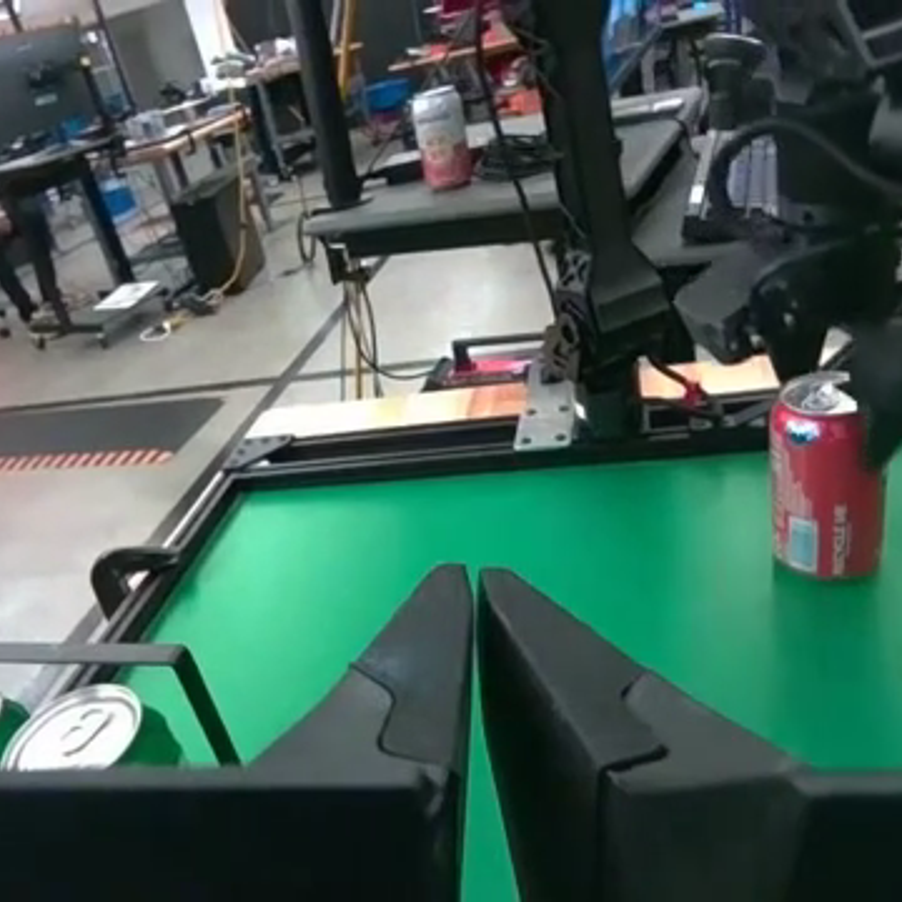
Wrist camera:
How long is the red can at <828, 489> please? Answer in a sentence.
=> It comes to about 5.0 in.
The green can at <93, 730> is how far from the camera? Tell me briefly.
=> Roughly 12.0 in from the viewpoint.
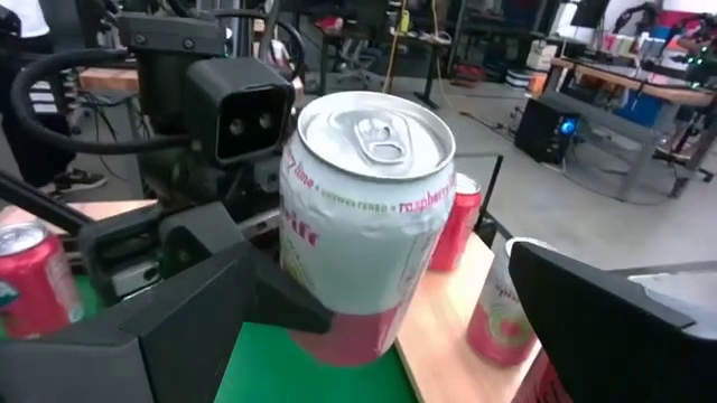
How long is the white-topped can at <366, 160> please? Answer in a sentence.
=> It comes to about 3.3 in.
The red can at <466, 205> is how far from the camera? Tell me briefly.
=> Roughly 16.8 in from the viewpoint.
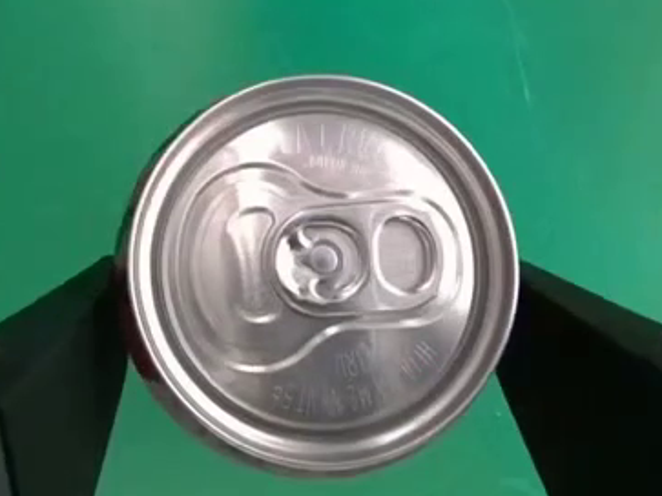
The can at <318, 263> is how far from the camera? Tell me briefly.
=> Roughly 3.5 in from the viewpoint.
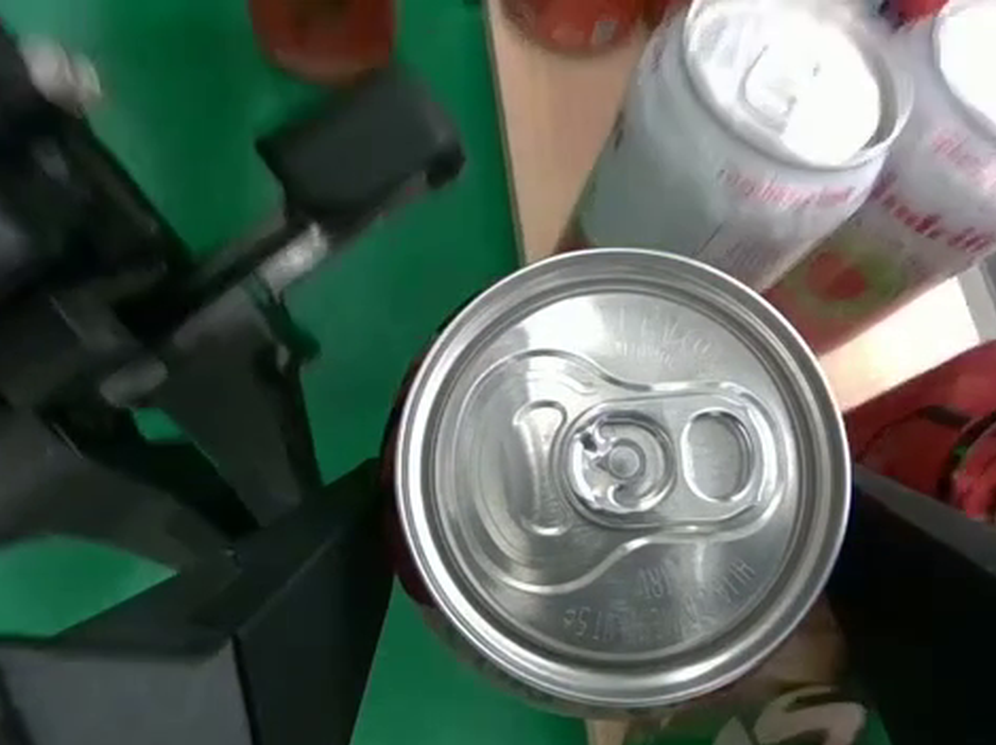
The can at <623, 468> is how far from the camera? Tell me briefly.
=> Roughly 3.3 in from the viewpoint.
